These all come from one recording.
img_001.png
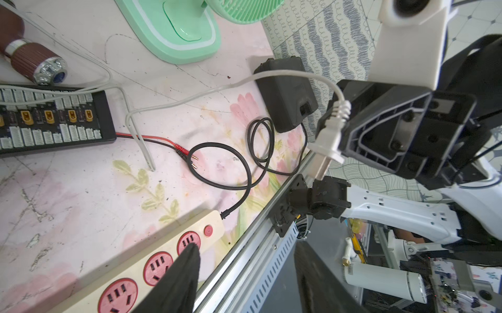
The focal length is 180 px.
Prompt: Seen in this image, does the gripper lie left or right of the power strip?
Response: Right

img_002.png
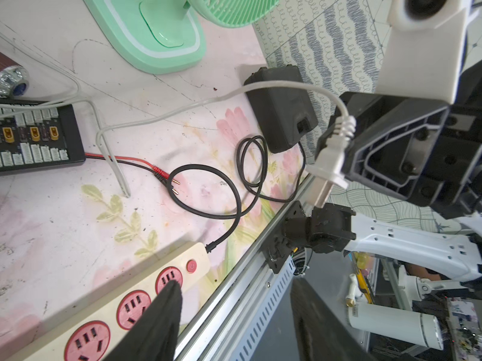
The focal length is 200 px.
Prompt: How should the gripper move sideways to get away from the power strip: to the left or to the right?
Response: Right

